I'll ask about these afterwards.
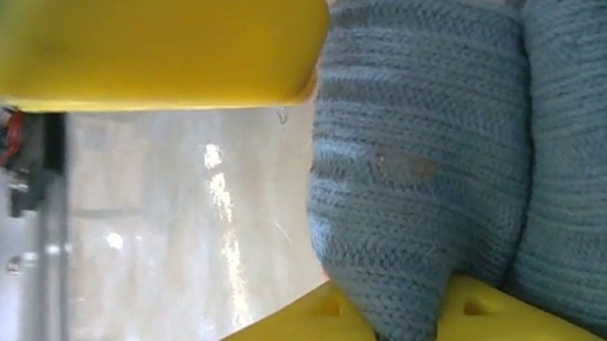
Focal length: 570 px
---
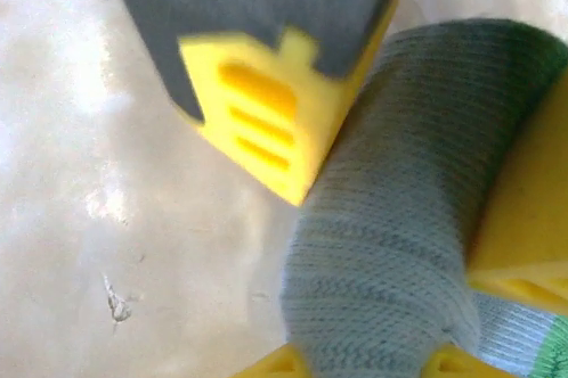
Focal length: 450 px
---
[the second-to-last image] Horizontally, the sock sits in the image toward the right.
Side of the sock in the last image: right.
